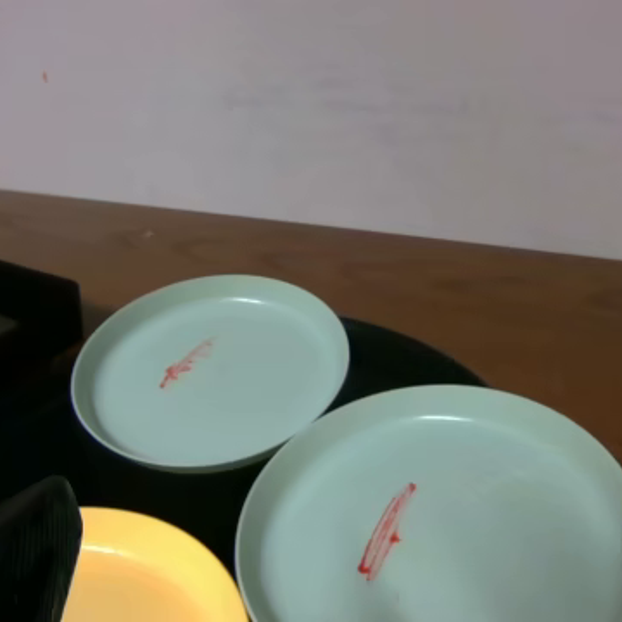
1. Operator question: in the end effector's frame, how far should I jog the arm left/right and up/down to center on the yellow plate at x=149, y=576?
91 millimetres to the left and 155 millimetres down
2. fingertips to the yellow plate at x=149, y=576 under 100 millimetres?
no
